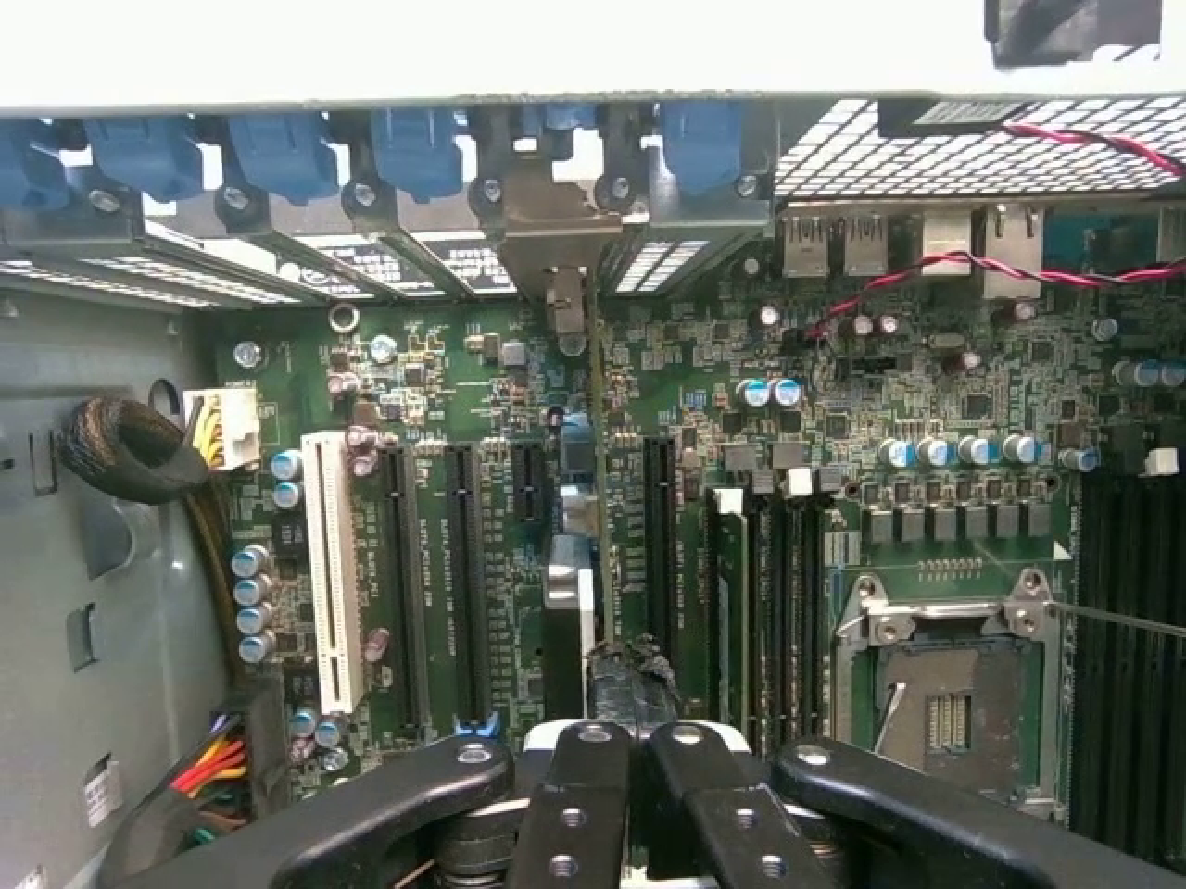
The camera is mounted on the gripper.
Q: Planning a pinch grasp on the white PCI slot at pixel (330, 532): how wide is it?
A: 1.3 cm, roughly.
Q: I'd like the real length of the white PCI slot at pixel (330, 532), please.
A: close to 8.6 cm
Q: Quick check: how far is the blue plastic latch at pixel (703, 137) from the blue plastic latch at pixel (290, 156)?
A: About 5.9 cm apart.
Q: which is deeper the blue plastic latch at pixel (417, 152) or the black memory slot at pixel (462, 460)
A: That would be the black memory slot.
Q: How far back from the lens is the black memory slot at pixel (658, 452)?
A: It's about 22.7 cm away.
